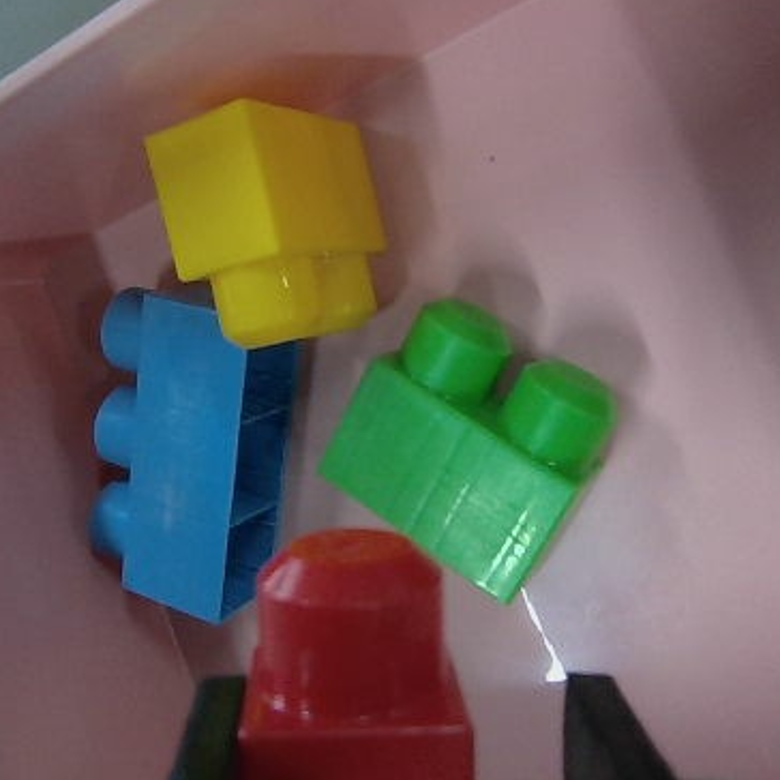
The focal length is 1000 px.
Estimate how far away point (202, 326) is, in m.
0.287
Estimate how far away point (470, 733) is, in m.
0.132
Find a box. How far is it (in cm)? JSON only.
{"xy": [680, 103], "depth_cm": 25.5}
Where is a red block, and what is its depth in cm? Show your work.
Position in the image: (356, 733)
Edges: (245, 707), (463, 707)
Size in the image = 463 - 245 = 218 px
Real size ≈ 3.0 cm
Depth = focal length × real size / size in the image = 1000 × 3.0 / 218 = 13.8 cm
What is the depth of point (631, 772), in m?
0.123
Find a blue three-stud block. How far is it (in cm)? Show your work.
Position in the image: (200, 429)
Edges: (97, 449), (283, 462)
Size in the image = √((283 - 97)² + (462 - 449)²) = 186 px
Real size ≈ 5.9 cm
Depth = focal length × real size / size in the image = 1000 × 5.9 / 186 = 31.7 cm
